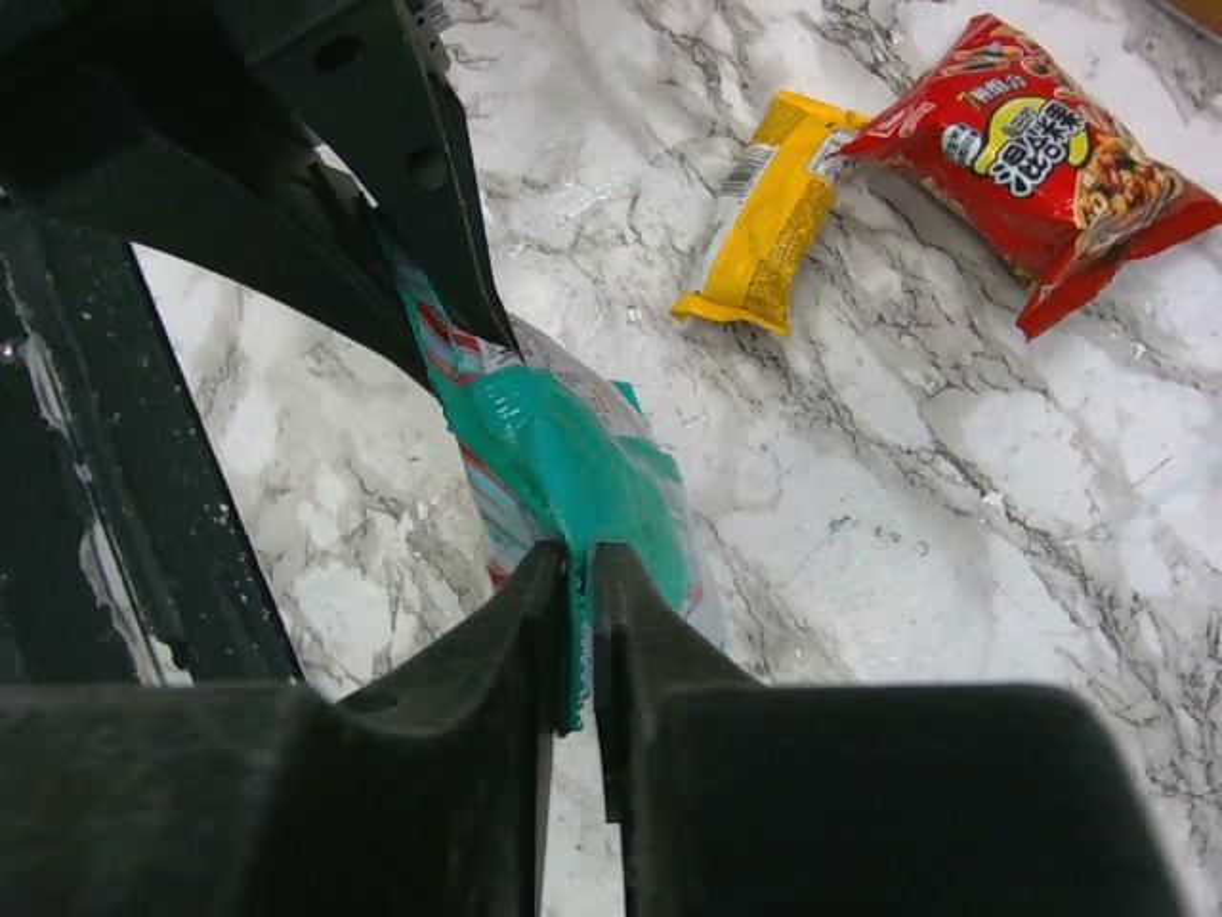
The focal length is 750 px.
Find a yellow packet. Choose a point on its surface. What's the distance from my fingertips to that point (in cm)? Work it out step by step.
Where the fingertips would meet: at (580, 554), depth ≈ 14.9 cm
Yellow packet: at (774, 201), depth ≈ 31.9 cm
Ahead = object depth − fingertip depth = 31.9 − 14.9 = 17.0 cm
Right of the fingertips ≈ 7.5 cm
Down from the fingertips ≈ -12.9 cm
Straight-line distance = √(ahead² + right² + down²) = √(17.0² + 7.5² + (-12.9)²) = 22.6 cm
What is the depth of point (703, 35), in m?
0.371
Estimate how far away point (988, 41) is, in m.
0.312
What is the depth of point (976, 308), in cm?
33.3
